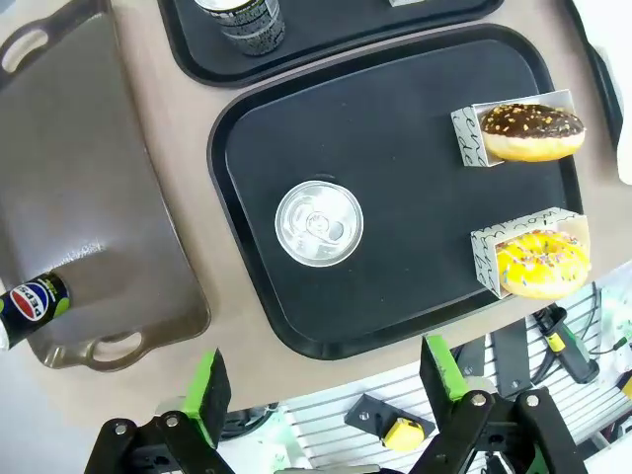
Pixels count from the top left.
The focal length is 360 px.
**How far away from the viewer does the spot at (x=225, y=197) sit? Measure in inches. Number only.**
12.4

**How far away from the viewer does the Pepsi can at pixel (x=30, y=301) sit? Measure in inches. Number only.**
11.0

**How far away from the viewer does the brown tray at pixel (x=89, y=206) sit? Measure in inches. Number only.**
12.8

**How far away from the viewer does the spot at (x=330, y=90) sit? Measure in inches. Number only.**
11.7

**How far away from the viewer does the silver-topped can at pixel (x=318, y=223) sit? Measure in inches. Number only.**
8.1

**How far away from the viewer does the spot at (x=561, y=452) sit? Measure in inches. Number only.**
2.4

